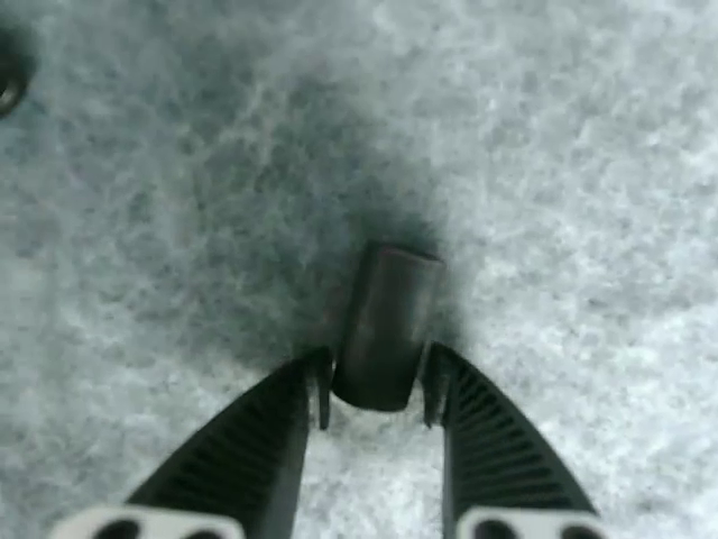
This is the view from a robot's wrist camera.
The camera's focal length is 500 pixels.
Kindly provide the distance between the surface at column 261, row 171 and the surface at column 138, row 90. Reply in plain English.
The 3D distance between the surface at column 261, row 171 and the surface at column 138, row 90 comes to 0.032 metres.
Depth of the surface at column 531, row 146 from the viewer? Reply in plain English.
The distance between the lens and the surface at column 531, row 146 is 0.122 metres.
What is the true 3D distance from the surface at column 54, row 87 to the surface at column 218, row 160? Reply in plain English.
Measured point to point, the surface at column 54, row 87 and the surface at column 218, row 160 are 0.039 metres apart.
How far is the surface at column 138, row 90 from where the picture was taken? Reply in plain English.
As far as I can tell, the surface at column 138, row 90 is 0.115 metres from the camera.
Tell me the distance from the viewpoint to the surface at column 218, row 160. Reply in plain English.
Seen from the camera, the surface at column 218, row 160 lies at a depth of 0.119 metres.
